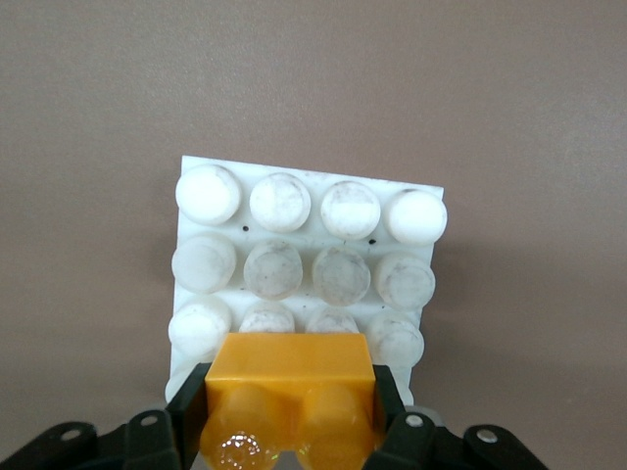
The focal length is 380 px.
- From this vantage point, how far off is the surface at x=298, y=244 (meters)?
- about 0.184 meters
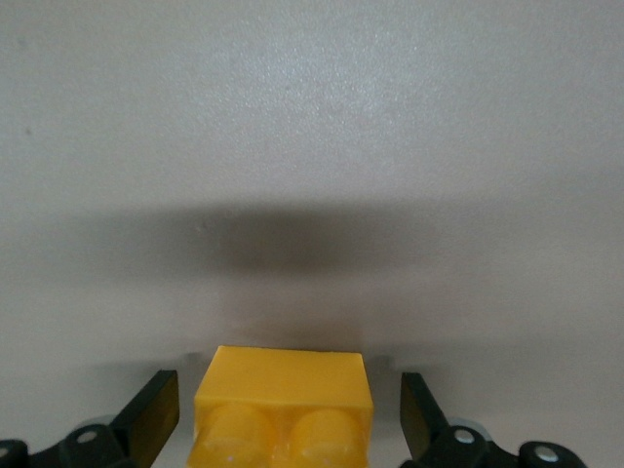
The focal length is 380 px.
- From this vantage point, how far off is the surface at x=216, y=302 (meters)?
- about 0.156 meters
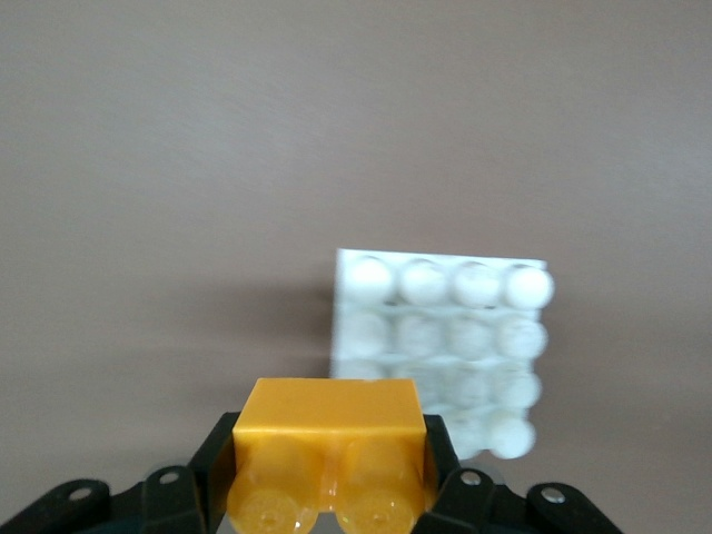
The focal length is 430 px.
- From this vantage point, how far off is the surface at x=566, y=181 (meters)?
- about 0.272 meters
